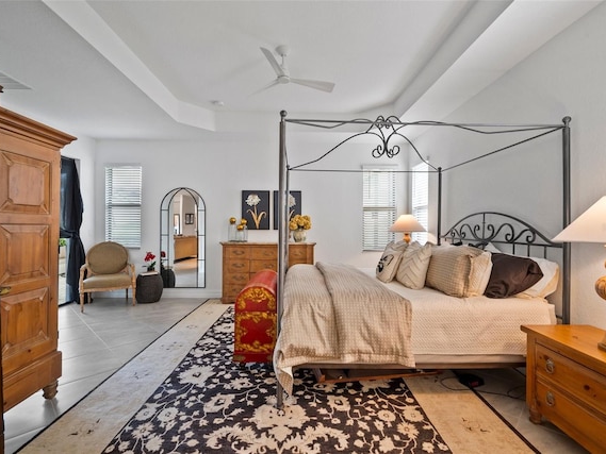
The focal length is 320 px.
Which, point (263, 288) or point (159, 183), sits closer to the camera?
point (263, 288)

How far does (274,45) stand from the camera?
2989 millimetres

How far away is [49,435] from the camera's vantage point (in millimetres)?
1837

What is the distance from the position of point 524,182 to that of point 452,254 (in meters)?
0.93

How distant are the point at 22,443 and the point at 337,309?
1.96m

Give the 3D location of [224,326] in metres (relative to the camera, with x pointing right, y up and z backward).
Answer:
(-0.94, -1.19, -3.77)

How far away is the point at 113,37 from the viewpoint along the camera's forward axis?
2811 millimetres

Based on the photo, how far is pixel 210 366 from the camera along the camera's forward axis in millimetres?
2724

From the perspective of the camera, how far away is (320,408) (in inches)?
83.7

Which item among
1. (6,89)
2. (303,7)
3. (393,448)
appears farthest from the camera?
(6,89)

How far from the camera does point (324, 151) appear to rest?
5.44 metres

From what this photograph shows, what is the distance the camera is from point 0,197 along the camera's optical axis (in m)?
1.84

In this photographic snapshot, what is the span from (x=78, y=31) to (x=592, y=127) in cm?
373

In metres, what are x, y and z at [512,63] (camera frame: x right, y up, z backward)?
(1.83, 1.44, -2.80)

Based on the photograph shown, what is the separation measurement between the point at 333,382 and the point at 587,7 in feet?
10.2

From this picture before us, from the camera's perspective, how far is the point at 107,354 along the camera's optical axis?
2.98 metres

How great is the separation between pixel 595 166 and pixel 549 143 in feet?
1.47

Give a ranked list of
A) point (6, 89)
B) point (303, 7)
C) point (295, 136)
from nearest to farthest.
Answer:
point (303, 7) < point (6, 89) < point (295, 136)

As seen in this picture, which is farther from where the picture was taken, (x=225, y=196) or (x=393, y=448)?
(x=225, y=196)

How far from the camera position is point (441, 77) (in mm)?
3050

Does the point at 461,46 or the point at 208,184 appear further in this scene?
the point at 208,184

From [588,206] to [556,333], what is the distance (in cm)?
91

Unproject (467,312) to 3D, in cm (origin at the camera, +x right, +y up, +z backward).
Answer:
(111, -58, -217)
